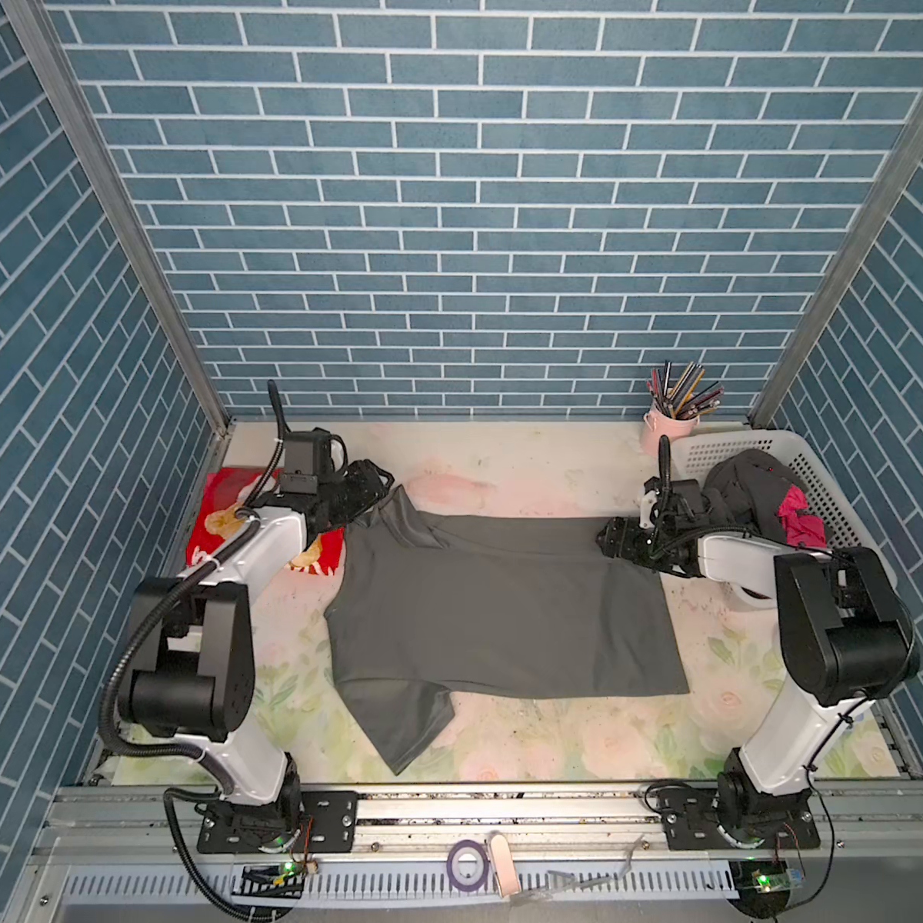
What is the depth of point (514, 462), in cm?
116.8
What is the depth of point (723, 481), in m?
1.048
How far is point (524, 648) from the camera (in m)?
0.904
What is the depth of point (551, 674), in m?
0.879
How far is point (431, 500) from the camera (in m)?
1.101
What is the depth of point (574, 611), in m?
0.951
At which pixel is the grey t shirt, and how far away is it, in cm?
(428, 615), 94.6 cm
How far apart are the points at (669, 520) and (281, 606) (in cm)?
64.4
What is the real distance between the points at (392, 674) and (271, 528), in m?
0.376
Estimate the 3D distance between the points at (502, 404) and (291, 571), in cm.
56.6
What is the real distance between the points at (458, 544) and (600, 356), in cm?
47.6
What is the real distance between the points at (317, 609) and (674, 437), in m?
0.722
